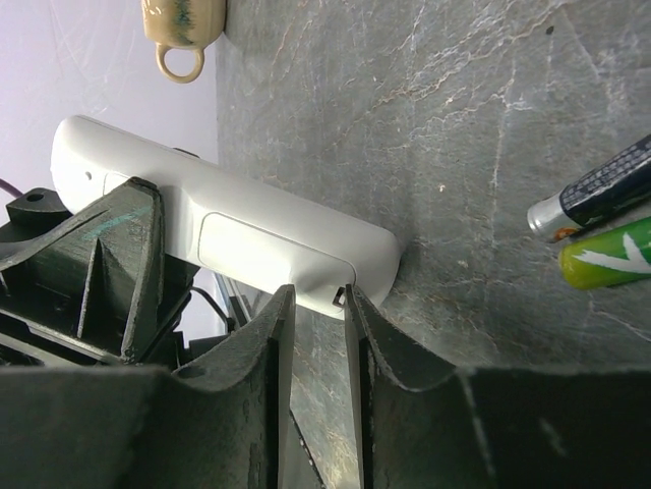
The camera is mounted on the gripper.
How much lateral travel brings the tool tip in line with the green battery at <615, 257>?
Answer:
2.2 in right
